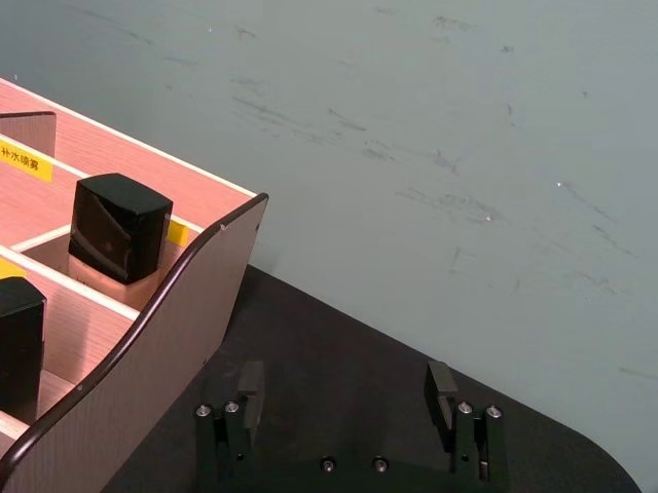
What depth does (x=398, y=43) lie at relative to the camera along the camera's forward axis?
1.143ft

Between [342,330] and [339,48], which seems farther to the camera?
[342,330]

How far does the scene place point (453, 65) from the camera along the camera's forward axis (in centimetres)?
34.2

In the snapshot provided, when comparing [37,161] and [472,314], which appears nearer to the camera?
[37,161]

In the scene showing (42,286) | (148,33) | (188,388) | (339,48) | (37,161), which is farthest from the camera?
(148,33)

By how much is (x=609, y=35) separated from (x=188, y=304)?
0.356 m

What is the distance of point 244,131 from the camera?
421 millimetres

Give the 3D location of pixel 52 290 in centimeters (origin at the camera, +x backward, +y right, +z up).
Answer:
(-18.7, -12.7, -2.0)

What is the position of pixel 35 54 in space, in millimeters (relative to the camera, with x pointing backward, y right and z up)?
(-463, -336, 222)

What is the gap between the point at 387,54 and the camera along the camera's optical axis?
35.4 cm

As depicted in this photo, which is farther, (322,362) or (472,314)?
(472,314)

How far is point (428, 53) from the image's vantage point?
344 mm

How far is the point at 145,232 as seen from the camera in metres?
0.190

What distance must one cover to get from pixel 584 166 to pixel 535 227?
65 millimetres

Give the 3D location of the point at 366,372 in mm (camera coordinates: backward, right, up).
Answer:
(-371, 37, -115)

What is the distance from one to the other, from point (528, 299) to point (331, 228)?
8.28 inches

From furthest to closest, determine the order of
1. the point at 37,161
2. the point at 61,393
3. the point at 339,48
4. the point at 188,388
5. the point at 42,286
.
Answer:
the point at 339,48
the point at 188,388
the point at 37,161
the point at 61,393
the point at 42,286

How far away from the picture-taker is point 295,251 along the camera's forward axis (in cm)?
45.5

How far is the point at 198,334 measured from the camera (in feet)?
0.847

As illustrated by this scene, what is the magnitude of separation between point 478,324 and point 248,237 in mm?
275

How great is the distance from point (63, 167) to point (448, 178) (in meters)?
0.306

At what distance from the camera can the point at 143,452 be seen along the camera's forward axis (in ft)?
0.779

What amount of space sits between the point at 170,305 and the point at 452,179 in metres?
0.284
